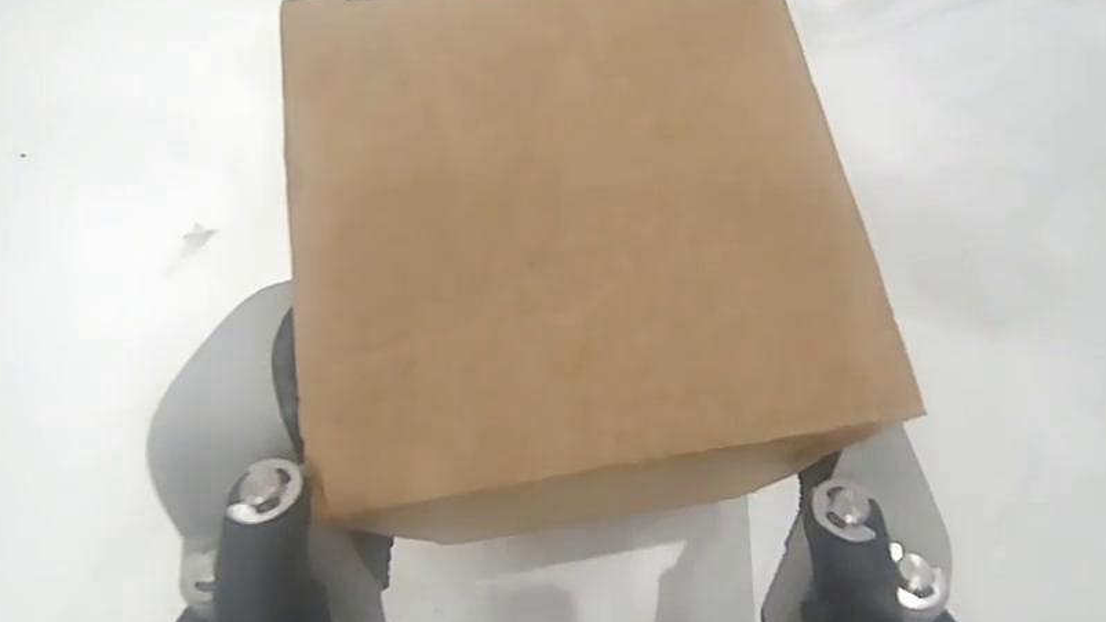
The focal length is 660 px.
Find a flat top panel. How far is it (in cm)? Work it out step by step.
Position in the image: (567, 231)
Edge pixels: (294, 279), (859, 214)
Size in pixels = sqrt((859 - 294)**2 + (279 - 214)**2) = 569 px
Actual size ~ 7.8 cm
Depth = focal length * actual size / size in pixels = 660 * 7.8 / 569 = 9.0 cm
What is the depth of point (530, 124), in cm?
9.5
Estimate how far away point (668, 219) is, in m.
0.09
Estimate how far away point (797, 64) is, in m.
0.10
